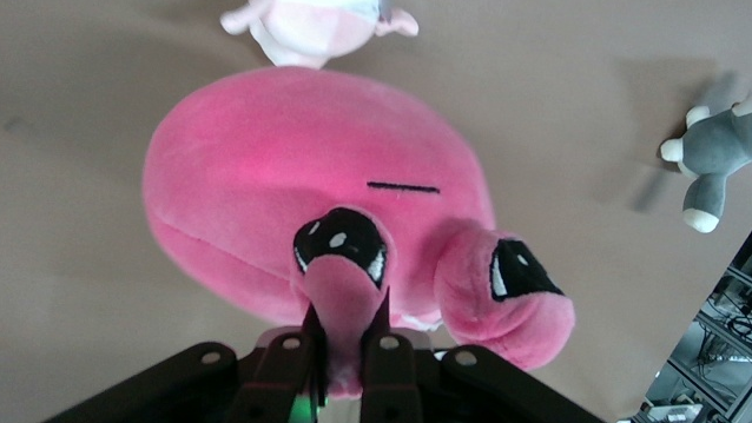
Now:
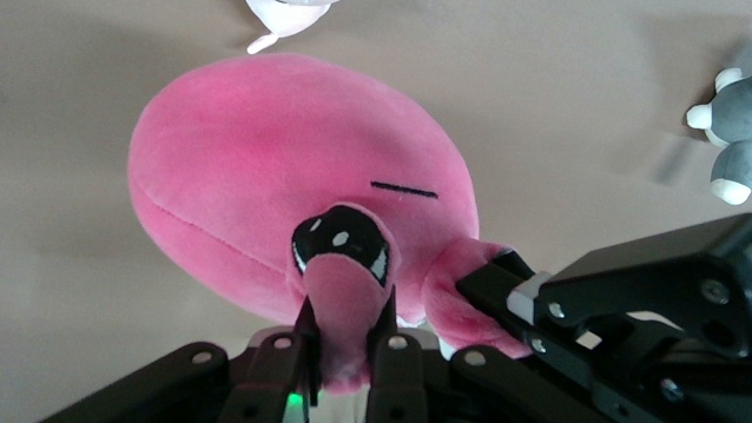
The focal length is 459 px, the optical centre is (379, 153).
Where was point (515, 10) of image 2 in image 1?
[503, 53]
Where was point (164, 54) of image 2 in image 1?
[183, 91]
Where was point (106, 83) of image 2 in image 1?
[129, 116]
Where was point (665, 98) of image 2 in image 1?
[640, 133]
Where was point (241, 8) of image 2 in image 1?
[254, 51]
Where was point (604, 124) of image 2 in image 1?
[584, 156]
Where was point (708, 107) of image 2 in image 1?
[680, 142]
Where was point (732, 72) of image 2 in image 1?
[701, 110]
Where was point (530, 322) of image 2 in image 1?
moved
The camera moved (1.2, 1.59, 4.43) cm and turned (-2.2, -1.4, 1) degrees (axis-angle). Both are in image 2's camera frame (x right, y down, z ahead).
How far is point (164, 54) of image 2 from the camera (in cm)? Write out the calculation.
Match in image 1: (183, 91)
Lens distortion: small
Corrected for the turn = (183, 91) rotated by (2.2, 1.4, -1) degrees = (194, 77)
Shift in x = 194 − 164 = 30 px
Pixels from centre = 194 − 379 = -185 px
Depth = (focal length × move right − pixels from centre × move ahead) ÷ shift = (459 × 1.2 − (-185) × 4.43) ÷ 30 = (550.8 − (-819.55)) ÷ 30 = 1370.35 ÷ 30 = 45.7 cm
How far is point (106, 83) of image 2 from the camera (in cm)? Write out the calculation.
Match in image 1: (129, 116)
Lens distortion: small
Corrected for the turn = (129, 116) rotated by (2.2, 1.4, -1) degrees = (142, 103)
Shift in x = 142 − 106 = 36 px
Pixels from centre = 142 − 379 = -237 px
Depth = (focal length × move right − pixels from centre × move ahead) ÷ shift = (459 × 1.2 − (-237) × 4.43) ÷ 36 = (550.8 − (-1049.91)) ÷ 36 = 1600.71 ÷ 36 = 44.5 cm
